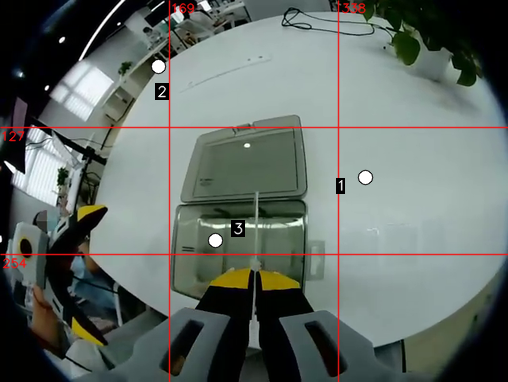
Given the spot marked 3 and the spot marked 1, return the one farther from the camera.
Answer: The spot marked 3.
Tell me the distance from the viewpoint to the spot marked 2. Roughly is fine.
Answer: Maybe 261 cm.
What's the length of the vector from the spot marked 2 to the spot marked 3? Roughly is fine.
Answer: My estimate is 449 cm.
